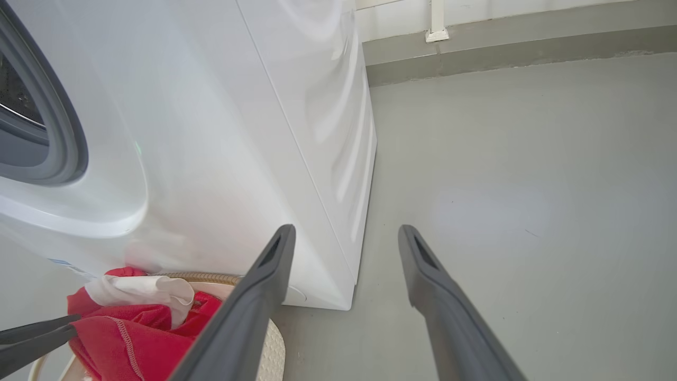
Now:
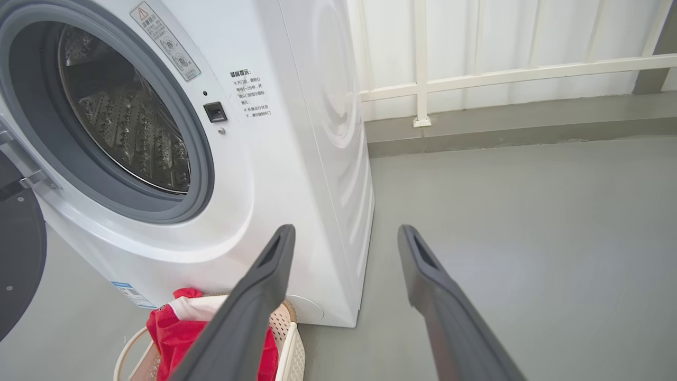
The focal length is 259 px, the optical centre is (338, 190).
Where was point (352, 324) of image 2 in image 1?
[345, 306]
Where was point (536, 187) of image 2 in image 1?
[586, 115]
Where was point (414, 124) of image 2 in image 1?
[427, 37]
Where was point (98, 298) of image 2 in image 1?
[56, 268]
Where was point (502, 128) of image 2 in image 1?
[542, 39]
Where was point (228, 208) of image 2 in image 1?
[121, 158]
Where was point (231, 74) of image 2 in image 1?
out of view
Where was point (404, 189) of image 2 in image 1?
[414, 122]
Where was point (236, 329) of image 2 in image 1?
on the gripper
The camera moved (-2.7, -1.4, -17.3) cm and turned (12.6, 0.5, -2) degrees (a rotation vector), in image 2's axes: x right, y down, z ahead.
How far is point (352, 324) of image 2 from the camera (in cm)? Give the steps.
Same point in image 1: (345, 306)
Lens distortion: small
Corrected for the turn = (345, 306) rotated by (-12.6, -0.5, 2) degrees = (338, 383)
Parallax in y = 383 − 324 = 59 px
Pixels from centre = 383 − 190 = 193 px
Depth = (focal length × move down − pixels from centre × move ahead) / parallax = (259 × (-1.4) − 193 × (-17.3)) / 59 = (-362.6 − (-3338.9)) / 59 = 2976.3 / 59 = 50.4 cm
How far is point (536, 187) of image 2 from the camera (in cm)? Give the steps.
Same point in image 1: (586, 115)
Lens distortion: too large to triangulate
Estimated depth ≈ 78.9 cm
